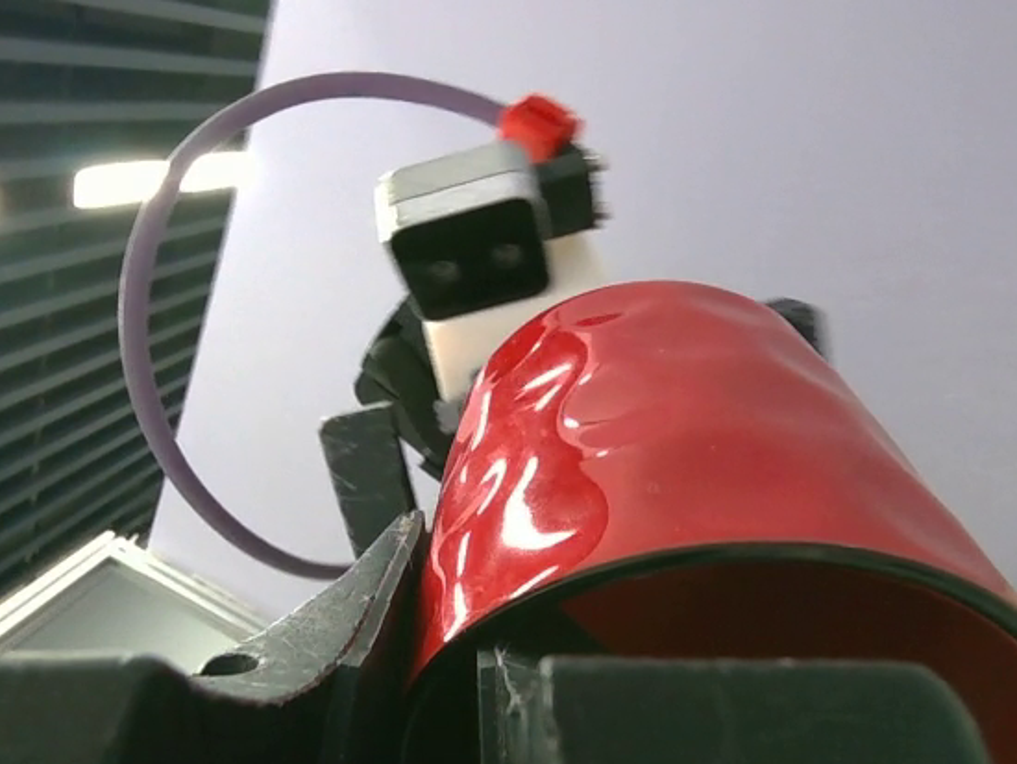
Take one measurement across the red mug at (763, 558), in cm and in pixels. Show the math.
Actual size ~ 7.2 cm
Endpoints: (422, 590), (969, 539)
Size in pixels = sqrt((969 - 422)**2 + (590 - 539)**2) = 549 px
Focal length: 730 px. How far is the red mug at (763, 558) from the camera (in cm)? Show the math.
Distance = focal length * actual size / size in pixels = 730 * 7.2 / 549 = 9.6 cm
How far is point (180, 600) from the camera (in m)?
0.965
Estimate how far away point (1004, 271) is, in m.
0.572
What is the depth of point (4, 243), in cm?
231.7
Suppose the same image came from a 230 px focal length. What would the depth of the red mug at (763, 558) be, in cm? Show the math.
Distance = focal length * actual size / size in pixels = 230 * 7.2 / 549 = 3.0 cm
